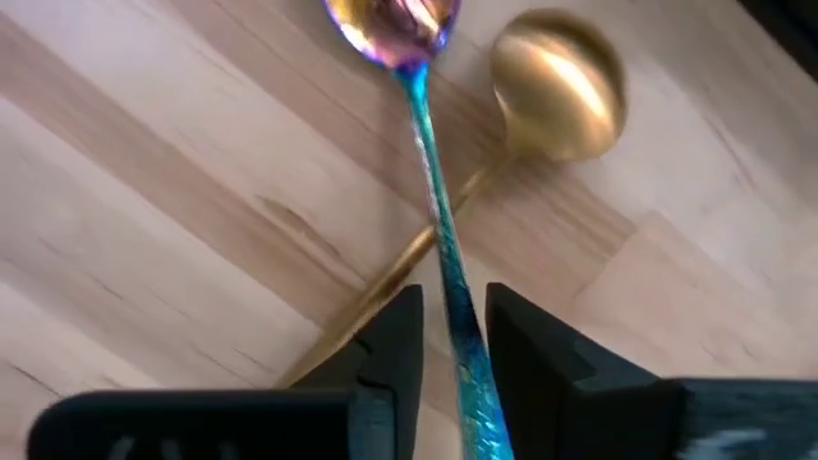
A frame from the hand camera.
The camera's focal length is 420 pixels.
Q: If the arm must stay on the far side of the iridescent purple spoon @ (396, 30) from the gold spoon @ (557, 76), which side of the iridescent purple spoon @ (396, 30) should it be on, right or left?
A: left
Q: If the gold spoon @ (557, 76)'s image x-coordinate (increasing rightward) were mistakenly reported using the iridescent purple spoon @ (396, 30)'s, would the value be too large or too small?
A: too small
